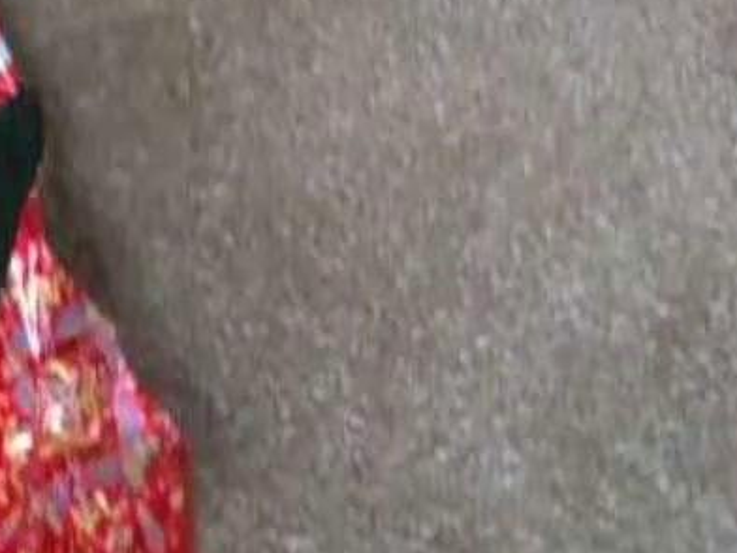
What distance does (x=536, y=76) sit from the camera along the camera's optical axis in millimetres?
200

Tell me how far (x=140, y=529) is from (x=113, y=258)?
0.053m

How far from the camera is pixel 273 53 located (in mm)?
198

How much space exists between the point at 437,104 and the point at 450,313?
34 millimetres

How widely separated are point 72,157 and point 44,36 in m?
0.021

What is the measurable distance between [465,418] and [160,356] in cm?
6.7

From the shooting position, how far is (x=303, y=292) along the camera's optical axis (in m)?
0.202

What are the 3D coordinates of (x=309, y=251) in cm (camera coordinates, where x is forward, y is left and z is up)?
(20.1, 1.3, 0.5)

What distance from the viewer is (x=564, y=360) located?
204 mm

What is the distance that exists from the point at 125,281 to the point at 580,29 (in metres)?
0.108

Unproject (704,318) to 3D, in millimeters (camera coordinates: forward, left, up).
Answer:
(204, -73, -6)

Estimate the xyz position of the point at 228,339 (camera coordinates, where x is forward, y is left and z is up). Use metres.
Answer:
(0.202, 0.031, -0.010)

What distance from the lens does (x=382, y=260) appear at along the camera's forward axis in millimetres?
201

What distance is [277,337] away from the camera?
0.663 ft

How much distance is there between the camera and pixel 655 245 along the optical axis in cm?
20.3

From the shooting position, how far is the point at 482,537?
20.6cm

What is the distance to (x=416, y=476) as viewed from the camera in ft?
0.672
